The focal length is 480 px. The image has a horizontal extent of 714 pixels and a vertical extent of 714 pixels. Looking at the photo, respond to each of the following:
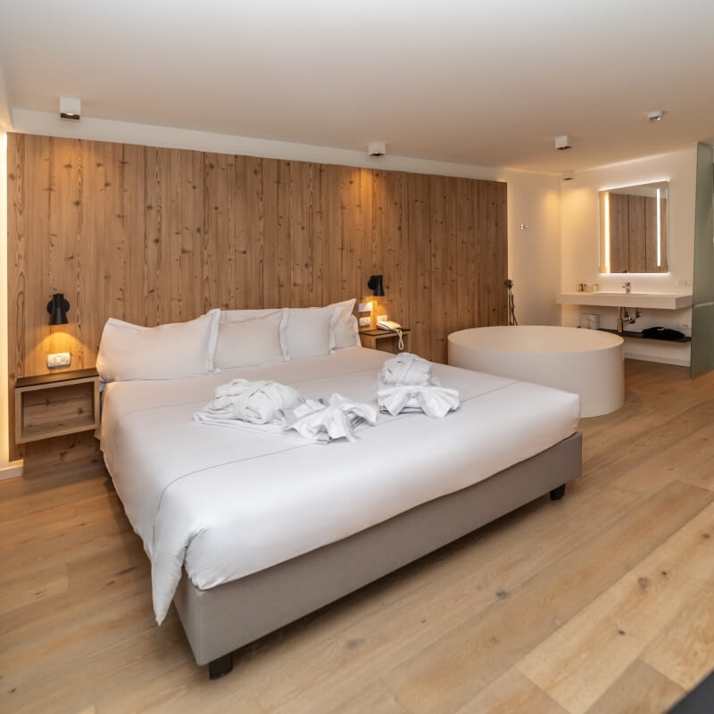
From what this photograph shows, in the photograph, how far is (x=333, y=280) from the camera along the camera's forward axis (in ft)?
14.3

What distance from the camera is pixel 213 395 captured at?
269cm

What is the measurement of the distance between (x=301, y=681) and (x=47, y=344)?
2.72 meters

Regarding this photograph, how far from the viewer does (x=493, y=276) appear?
5.51 meters

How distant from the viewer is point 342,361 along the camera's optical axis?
3611 millimetres

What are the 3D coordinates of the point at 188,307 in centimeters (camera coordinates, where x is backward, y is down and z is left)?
(-365, -37, 127)

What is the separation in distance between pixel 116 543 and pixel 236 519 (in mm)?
1256

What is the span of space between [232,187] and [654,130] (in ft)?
11.8

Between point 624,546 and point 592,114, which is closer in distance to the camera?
point 624,546

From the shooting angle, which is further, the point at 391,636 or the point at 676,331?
the point at 676,331

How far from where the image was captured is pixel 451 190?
198 inches

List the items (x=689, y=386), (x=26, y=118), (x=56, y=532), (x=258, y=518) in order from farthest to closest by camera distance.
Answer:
(x=689, y=386) > (x=26, y=118) > (x=56, y=532) > (x=258, y=518)

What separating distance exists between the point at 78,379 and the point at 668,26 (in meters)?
3.72

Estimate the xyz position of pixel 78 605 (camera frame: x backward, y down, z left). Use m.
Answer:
(-1.88, 0.97, 1.08)

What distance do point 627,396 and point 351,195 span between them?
10.2 ft

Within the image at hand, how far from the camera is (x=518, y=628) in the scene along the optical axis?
1.69 meters

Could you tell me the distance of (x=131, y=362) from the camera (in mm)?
3059

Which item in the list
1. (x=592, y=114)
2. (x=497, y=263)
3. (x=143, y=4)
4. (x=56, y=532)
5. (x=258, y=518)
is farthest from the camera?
(x=497, y=263)

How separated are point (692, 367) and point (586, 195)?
7.87ft

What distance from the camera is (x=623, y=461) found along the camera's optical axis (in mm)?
3035

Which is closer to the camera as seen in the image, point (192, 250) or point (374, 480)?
point (374, 480)

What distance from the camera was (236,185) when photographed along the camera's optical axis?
3787mm

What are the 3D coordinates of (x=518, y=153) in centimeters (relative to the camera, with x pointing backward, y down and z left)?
(-478, -201, -160)
